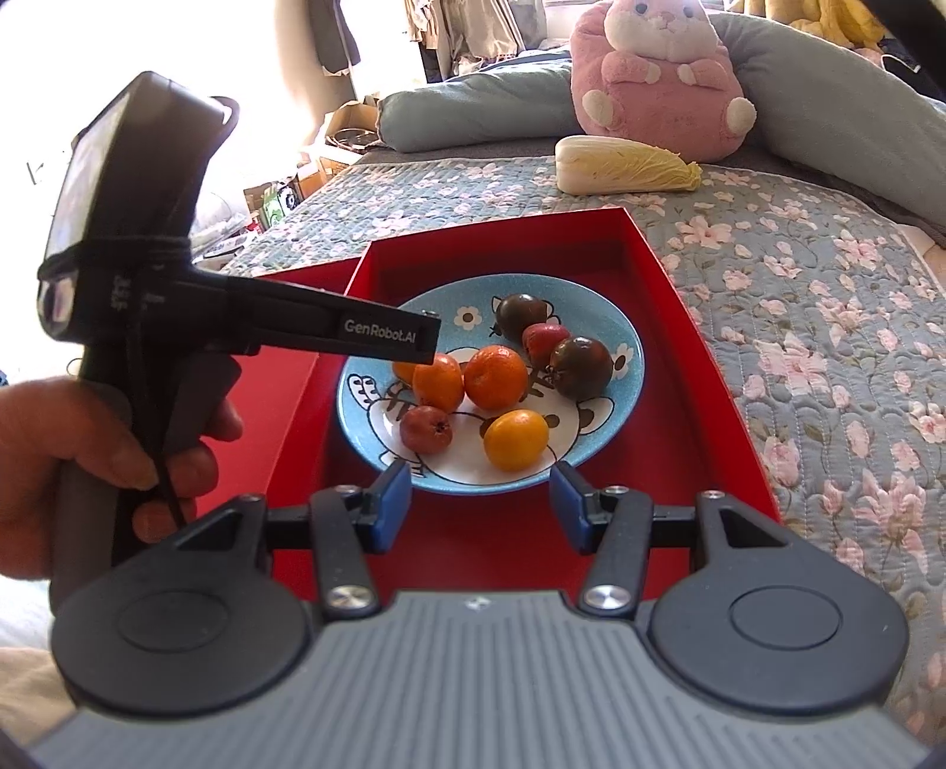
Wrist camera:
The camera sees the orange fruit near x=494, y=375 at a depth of 26.5 centimeters.
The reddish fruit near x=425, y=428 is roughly 3.1 centimeters across.
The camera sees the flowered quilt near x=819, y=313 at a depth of 30.4 centimeters.
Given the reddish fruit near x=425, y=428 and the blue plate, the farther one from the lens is the blue plate.
